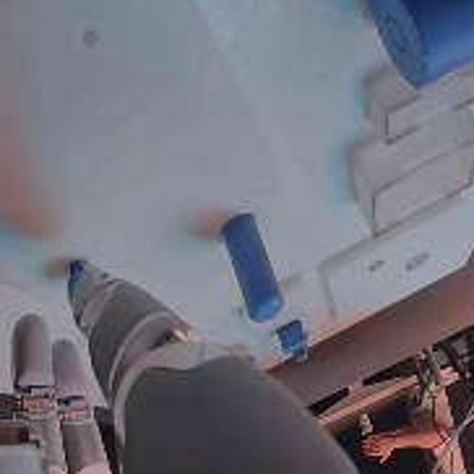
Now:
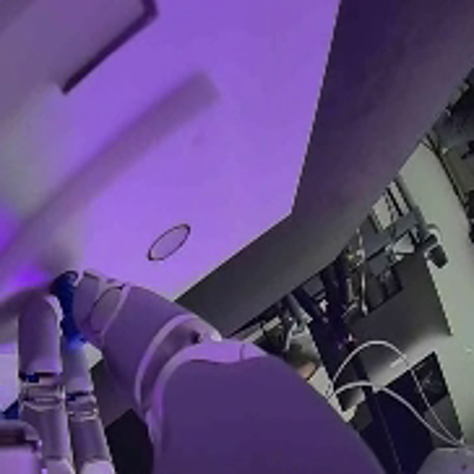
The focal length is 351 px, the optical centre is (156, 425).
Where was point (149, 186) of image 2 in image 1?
[425, 230]
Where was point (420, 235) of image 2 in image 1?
out of view
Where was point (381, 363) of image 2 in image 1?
out of view
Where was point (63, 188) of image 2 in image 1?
[402, 220]
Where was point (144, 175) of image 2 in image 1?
[427, 225]
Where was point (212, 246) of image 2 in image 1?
[424, 273]
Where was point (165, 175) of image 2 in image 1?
[431, 227]
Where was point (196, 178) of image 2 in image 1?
[438, 231]
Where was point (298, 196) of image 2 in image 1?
[472, 254]
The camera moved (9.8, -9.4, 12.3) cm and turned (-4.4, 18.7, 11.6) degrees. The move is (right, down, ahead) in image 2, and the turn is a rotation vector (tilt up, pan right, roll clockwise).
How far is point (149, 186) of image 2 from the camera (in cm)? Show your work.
Same point in image 1: (425, 230)
Lens distortion: too large to triangulate
Depth by eye ≈ 10.7 cm
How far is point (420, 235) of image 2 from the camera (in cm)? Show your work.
Same point in image 1: out of view, so can't triangulate
Depth by eye ≈ 108.2 cm
